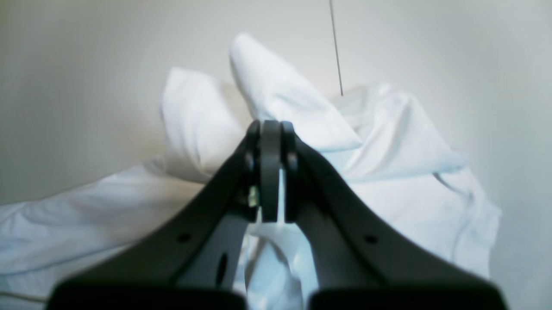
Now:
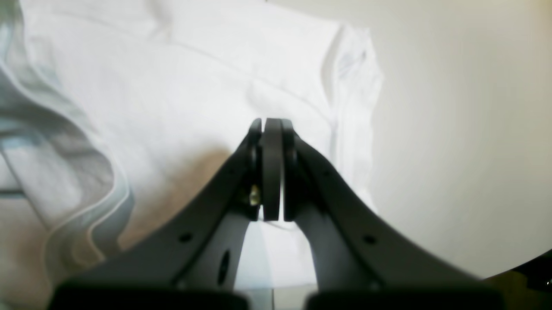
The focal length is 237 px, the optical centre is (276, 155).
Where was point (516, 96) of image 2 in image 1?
out of view
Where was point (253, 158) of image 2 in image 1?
on the gripper
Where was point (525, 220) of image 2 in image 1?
out of view
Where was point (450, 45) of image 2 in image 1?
out of view
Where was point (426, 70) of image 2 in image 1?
out of view
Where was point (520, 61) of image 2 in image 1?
out of view
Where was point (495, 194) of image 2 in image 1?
out of view
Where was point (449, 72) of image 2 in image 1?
out of view
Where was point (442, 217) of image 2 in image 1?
out of view
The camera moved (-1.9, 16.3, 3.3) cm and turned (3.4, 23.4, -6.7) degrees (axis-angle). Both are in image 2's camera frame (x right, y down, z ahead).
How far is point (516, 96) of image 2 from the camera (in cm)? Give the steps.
In image 1: out of view, so can't triangulate
Depth ≈ 30.2 cm
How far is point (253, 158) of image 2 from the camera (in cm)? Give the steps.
In image 1: it moves with the camera, so can't triangulate
Depth ≈ 9.4 cm
